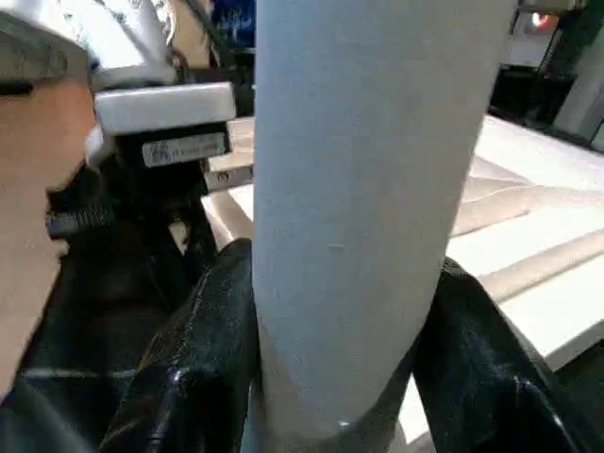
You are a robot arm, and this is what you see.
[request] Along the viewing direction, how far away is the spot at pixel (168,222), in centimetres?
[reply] 22.9 cm
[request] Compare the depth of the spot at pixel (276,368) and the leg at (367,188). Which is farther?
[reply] The spot at pixel (276,368)
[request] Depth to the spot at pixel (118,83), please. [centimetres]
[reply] 21.7 cm
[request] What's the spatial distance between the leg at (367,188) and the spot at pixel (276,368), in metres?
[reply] 0.041 m
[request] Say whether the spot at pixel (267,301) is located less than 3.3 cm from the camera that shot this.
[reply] No
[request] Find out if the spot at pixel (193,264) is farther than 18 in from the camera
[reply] No
